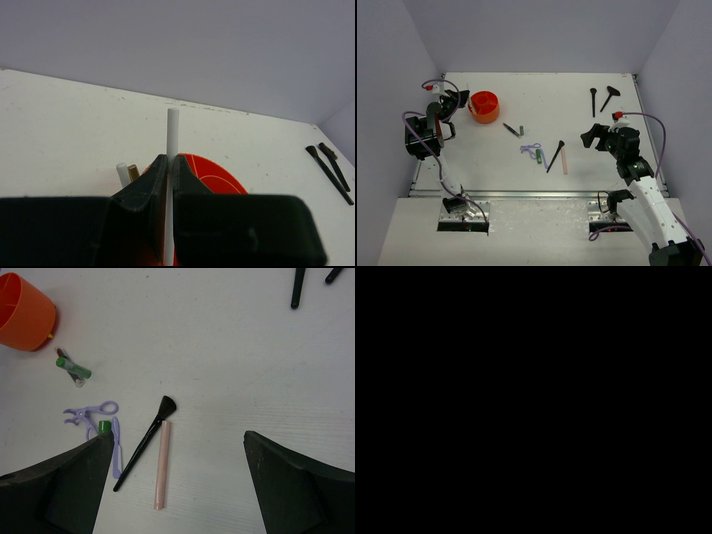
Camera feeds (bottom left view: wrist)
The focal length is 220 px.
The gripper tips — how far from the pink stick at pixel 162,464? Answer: around 18.8 centimeters
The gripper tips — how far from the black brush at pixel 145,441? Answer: around 20.4 centimeters
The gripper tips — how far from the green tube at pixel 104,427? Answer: around 25.7 centimeters
